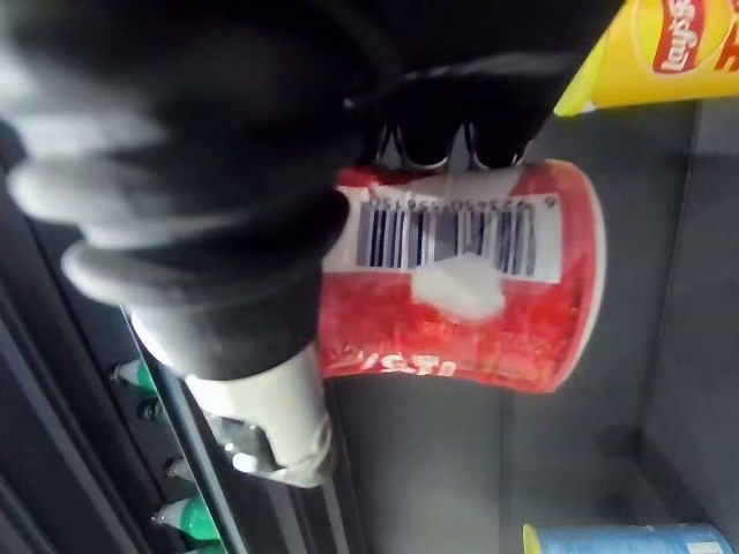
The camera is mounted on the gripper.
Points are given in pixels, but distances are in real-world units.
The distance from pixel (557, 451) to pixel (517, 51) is 56.1 centimetres.
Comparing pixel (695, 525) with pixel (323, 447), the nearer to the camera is pixel (323, 447).
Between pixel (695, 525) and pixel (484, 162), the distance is 43.9 centimetres.
